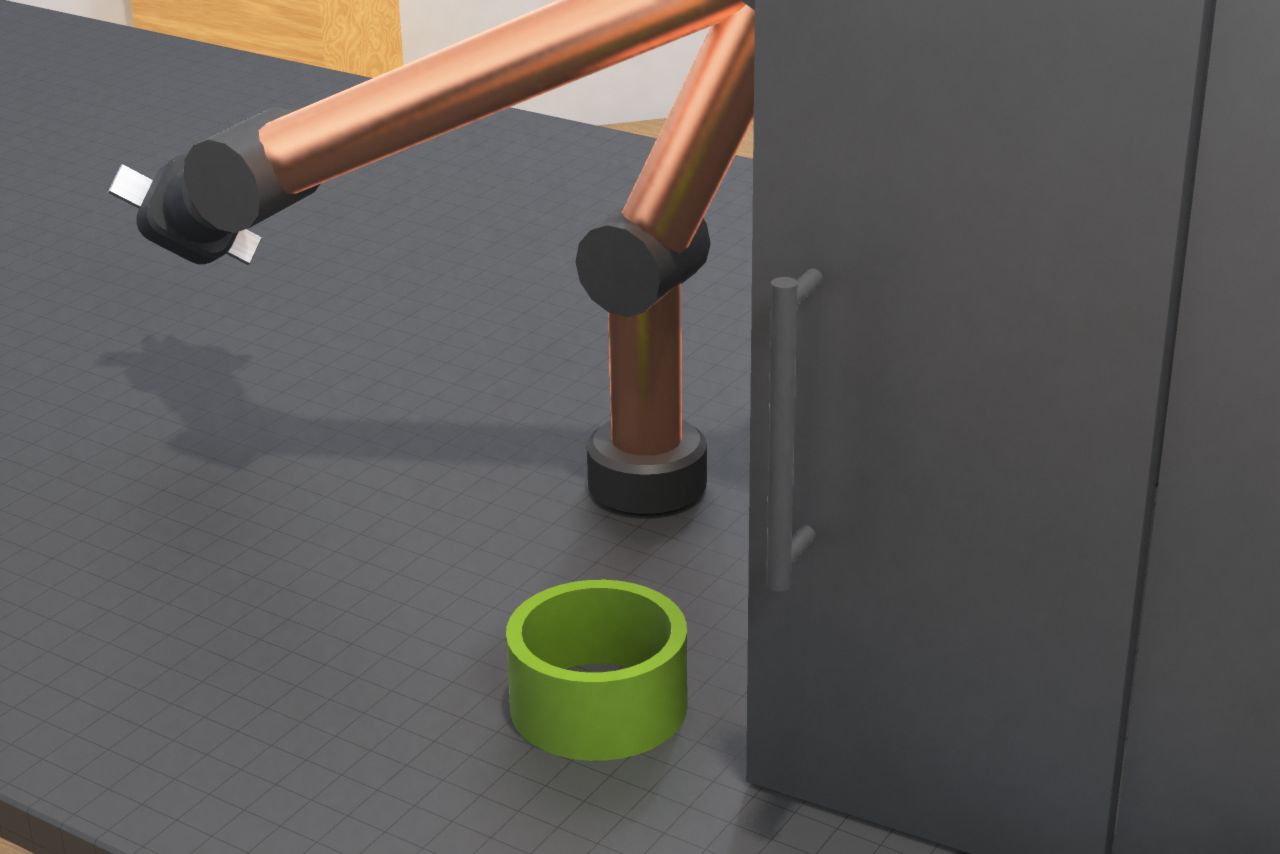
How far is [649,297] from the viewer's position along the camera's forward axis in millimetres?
1169

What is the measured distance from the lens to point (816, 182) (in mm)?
851

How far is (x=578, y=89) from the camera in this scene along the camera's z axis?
4.230 meters

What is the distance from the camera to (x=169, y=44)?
2043 mm

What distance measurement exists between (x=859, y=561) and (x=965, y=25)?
0.829 ft

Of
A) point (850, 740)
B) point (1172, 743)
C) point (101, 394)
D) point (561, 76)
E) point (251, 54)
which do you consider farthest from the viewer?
point (251, 54)

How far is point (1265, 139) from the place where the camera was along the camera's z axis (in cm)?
76.4

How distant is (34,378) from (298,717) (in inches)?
17.87

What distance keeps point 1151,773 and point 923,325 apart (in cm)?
22.8

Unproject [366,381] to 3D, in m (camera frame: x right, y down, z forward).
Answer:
(-0.185, -0.031, 1.403)

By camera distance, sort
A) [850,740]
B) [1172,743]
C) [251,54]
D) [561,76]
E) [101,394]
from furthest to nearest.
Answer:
[251,54] → [101,394] → [561,76] → [850,740] → [1172,743]

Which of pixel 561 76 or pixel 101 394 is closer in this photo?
pixel 561 76

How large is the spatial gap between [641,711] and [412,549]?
23.8 centimetres

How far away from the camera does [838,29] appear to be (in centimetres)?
81.6

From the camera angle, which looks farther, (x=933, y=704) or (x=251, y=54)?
(x=251, y=54)

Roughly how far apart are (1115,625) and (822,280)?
0.190 meters

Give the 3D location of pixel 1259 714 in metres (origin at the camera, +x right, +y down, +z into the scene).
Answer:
(0.261, 0.121, 0.877)

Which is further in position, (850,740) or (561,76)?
(561,76)

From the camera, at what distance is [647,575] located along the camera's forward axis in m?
1.185

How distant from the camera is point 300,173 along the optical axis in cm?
116.7

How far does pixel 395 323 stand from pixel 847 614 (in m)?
0.624

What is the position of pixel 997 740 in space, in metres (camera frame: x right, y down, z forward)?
(0.160, 0.140, 0.930)

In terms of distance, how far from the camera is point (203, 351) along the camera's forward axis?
1.446m
